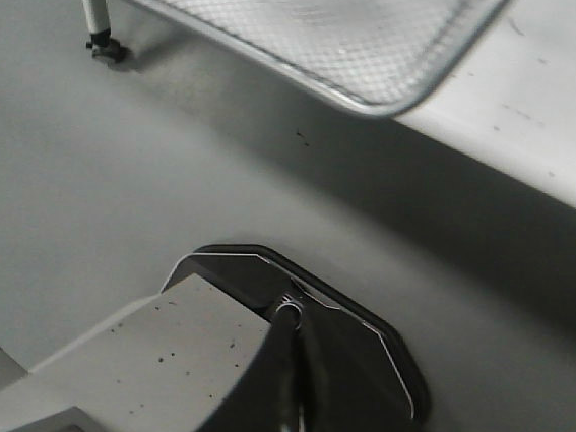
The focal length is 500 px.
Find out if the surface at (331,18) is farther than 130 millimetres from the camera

yes

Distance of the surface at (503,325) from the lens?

900 millimetres

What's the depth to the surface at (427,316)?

941 millimetres

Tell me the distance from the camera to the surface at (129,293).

1128 millimetres

